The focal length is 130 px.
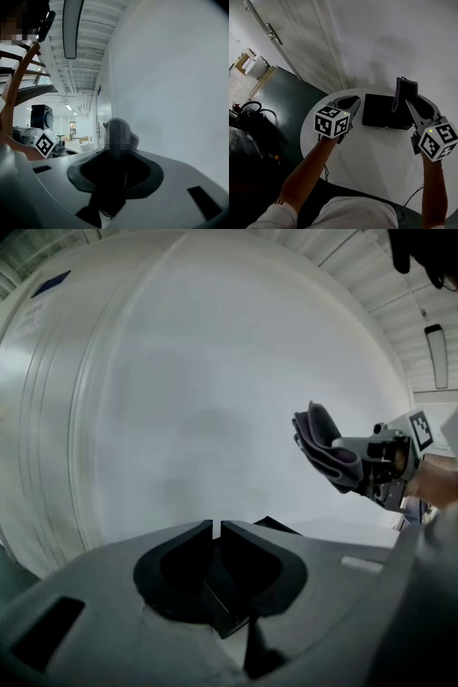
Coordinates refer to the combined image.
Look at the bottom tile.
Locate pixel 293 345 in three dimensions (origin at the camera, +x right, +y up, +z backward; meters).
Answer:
(0.231, 0.385, -0.364)

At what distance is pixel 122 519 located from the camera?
0.31m

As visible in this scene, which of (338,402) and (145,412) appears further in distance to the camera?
(338,402)

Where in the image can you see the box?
[276,525]

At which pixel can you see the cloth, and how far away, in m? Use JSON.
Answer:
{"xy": [325, 445], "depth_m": 0.159}

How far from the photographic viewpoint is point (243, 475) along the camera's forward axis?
39.4 cm

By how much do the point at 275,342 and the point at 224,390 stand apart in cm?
25.8

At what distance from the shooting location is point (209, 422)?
13.14 inches

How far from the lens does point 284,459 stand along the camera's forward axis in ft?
1.39

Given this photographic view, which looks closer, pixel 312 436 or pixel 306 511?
pixel 312 436

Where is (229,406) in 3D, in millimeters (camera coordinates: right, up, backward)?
(2, 135, -341)

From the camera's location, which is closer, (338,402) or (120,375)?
(120,375)

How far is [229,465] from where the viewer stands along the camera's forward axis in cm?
37.5

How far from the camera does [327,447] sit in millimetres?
154

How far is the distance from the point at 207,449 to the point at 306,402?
14.32 inches

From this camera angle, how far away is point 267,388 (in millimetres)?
362

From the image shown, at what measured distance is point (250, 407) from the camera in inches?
14.05

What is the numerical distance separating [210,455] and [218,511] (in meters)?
0.17

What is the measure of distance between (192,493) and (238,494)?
0.14 meters
